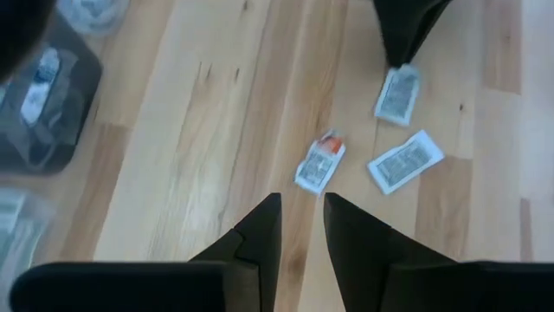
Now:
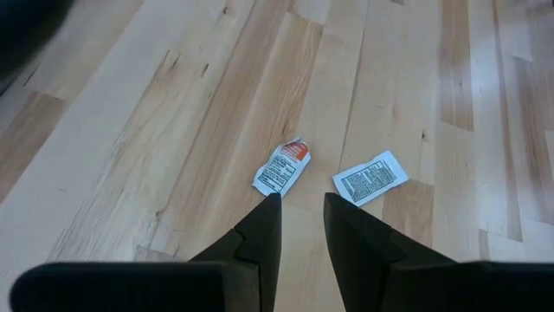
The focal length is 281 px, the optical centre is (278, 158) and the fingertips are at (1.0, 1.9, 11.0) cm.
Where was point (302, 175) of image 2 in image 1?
[338, 167]
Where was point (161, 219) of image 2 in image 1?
[223, 218]
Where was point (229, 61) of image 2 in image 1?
[258, 62]
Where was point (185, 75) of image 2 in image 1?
[220, 84]
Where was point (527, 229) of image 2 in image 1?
out of view
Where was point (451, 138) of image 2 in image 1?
[493, 104]
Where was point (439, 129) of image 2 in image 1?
[479, 97]
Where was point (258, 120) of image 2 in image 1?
[292, 119]
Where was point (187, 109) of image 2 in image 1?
[228, 117]
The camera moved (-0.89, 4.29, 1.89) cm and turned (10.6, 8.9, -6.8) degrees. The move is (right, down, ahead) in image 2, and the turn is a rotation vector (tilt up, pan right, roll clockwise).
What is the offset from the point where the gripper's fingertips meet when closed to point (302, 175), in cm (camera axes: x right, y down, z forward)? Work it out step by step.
Same point in image 1: (338, 167)
Lens distortion: small
With the camera's turn undone = (338, 167) rotated by (-10.6, -8.9, 6.8) degrees = (290, 224)
Disparity in y = 224 - 175 = 49 px
Pixels from centre = 224 - 158 = 66 px
Depth = (focal length * move down - pixels from centre * move ahead) / disparity = (281 * 4.29 - 66 * 1.89) / 49 = (1205.49 - 124.74) / 49 = 1080.75 / 49 = 22.1 cm
Right of the camera = (x - centre x) * depth / focal length = (302 - 278) * 22.1 / 281 = 1.9 cm
Down from the camera = (y - centre y) * depth / focal length = (175 - 158) * 22.1 / 281 = 1.3 cm
From the fingertips = (right, down, depth) - fingertips = (1.9, 1.3, 22.1) - (1.0, 1.9, 11.0) = (0.9, -0.6, 11.1) cm
If I closed now, would that point be between the fingertips? no
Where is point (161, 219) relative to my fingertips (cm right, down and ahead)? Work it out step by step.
Same point in image 1: (223, 218)
Lens distortion: small
With the camera's turn undone = (223, 218) rotated by (-10.6, -8.9, 6.8) degrees = (160, 269)
Disparity in y = 269 - 219 = 50 px
Pixels from centre = 269 - 158 = 111 px
Depth = (focal length * move down - pixels from centre * move ahead) / disparity = (281 * 4.29 - 111 * 1.89) / 50 = (1205.49 - 209.79) / 50 = 995.7 / 50 = 19.9 cm
Right of the camera = (x - centre x) * depth / focal length = (161 - 278) * 19.9 / 281 = -8.3 cm
Down from the camera = (y - centre y) * depth / focal length = (219 - 158) * 19.9 / 281 = 4.3 cm
From the fingertips = (right, down, depth) - fingertips = (-8.3, 4.3, 19.9) - (1.0, 1.9, 11.0) = (-9.3, 2.4, 8.9) cm
If I closed now, would that point be between the fingertips? no
